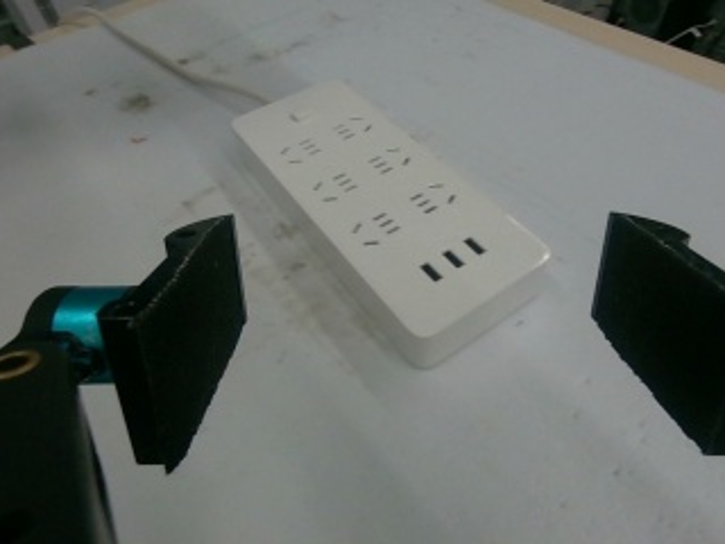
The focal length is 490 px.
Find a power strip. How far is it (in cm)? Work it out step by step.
Position in the image: (388, 209)
Edge pixels: (322, 260), (440, 161)
Size in the image = sqrt((440 - 322)^2 + (260 - 161)^2) = 154 px
True size: about 9.0 cm
Distance from the camera = focal length * true size / size in the image = 490 * 9.0 / 154 = 28.6 cm
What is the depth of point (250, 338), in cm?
25.7
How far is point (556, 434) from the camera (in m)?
0.214
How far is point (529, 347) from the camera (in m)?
0.242
